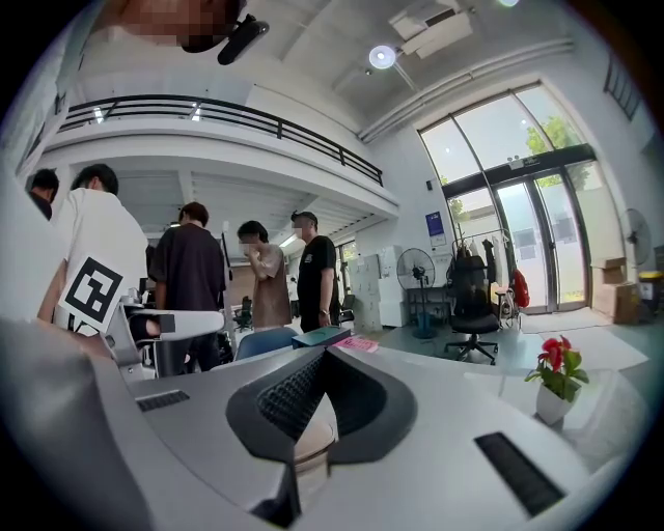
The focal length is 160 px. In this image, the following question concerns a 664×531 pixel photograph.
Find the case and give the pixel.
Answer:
(310, 440)

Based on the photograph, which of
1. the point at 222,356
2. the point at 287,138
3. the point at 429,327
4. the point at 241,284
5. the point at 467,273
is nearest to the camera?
the point at 222,356

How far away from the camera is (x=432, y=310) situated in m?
2.657

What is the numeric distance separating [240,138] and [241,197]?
119.0 cm

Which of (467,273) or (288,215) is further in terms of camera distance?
(288,215)

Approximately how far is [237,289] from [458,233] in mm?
5852

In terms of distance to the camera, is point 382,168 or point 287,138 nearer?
point 287,138

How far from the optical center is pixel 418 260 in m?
2.711

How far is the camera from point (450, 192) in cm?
260.3

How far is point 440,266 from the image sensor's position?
275.4 centimetres

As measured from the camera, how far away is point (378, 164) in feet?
11.898

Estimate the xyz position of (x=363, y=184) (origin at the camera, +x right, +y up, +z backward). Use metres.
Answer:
(0.622, 1.519, -2.600)

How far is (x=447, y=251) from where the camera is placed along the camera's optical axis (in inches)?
104.14

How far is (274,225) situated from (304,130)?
88.17 inches

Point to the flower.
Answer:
[559,372]

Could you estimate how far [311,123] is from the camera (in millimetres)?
2563

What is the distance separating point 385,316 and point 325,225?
9.096ft

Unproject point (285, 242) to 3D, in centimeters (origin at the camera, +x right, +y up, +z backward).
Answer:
(-117.1, 69.7, -411.3)

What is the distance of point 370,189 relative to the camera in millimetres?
2755
